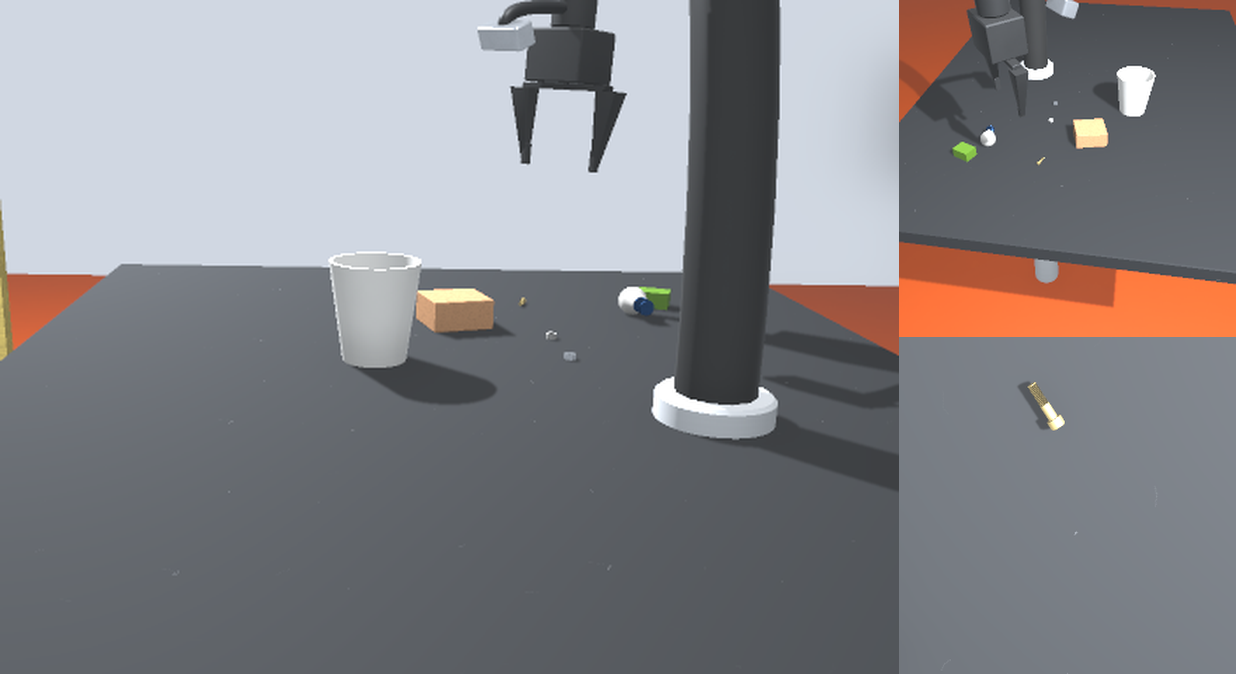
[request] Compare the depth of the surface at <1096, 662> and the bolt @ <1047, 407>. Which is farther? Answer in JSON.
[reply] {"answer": "surface at <1096, 662>"}
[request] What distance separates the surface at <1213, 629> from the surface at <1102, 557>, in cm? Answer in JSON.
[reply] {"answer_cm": 6.4}
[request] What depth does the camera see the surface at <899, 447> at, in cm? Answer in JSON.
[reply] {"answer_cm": 27.2}
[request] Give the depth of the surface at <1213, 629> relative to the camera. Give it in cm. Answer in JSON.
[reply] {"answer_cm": 30.8}
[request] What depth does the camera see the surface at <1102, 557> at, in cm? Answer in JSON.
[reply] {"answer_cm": 29.3}
